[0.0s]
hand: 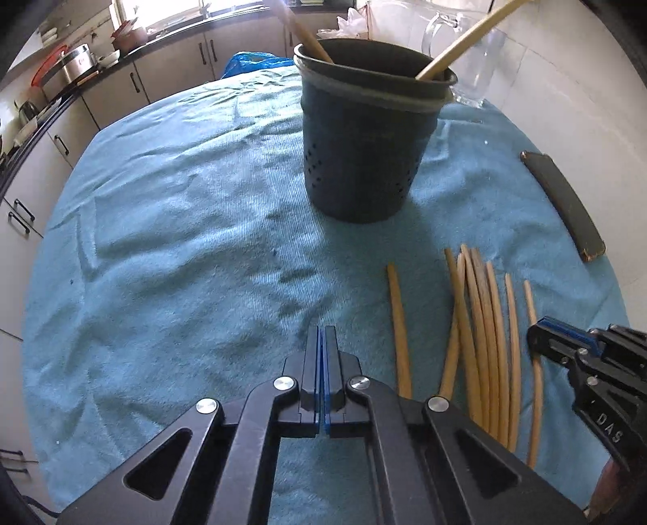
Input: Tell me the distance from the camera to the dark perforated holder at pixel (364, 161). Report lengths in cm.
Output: roughly 11.4 centimeters
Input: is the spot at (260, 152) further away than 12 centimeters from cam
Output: yes
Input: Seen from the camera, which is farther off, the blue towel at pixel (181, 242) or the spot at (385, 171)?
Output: the blue towel at pixel (181, 242)
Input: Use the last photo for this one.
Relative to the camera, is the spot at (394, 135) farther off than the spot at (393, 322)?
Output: no
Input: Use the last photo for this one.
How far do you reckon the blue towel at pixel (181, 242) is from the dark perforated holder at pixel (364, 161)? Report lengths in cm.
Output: roughly 12.8 centimeters
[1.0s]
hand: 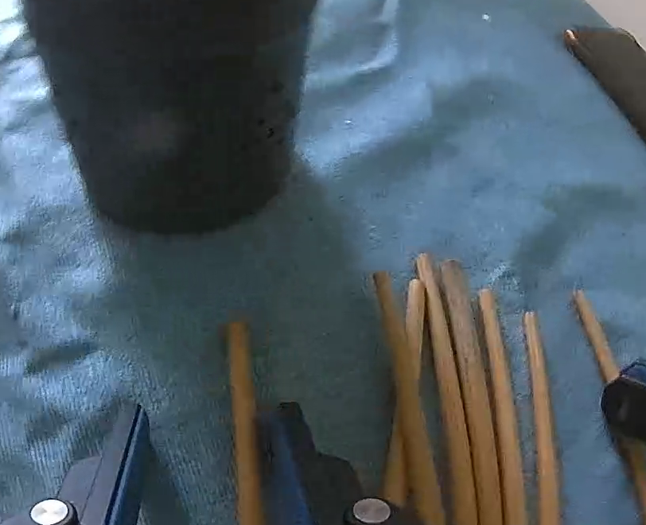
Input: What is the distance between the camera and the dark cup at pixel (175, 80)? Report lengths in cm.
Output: roughly 9.5 centimeters
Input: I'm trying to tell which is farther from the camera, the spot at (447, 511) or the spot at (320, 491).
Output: the spot at (447, 511)
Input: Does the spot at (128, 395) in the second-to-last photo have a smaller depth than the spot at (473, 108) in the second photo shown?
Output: yes
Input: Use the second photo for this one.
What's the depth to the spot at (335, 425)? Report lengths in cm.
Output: roughly 12.9 centimeters
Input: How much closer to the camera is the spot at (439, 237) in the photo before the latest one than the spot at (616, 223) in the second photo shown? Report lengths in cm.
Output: 3.2 centimeters
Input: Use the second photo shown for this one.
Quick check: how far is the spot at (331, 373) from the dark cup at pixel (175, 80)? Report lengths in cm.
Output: roughly 8.7 centimeters
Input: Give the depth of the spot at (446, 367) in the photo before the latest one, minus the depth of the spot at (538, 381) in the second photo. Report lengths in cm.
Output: -2.5 centimeters
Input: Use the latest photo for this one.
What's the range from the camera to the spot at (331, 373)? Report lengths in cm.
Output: roughly 13.6 centimeters
